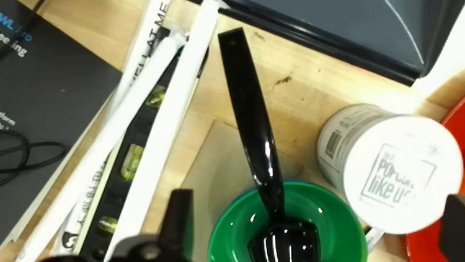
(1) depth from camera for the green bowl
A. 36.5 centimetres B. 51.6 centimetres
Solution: A
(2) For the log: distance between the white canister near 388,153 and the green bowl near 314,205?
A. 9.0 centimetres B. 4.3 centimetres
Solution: A
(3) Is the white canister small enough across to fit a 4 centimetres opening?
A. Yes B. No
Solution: B
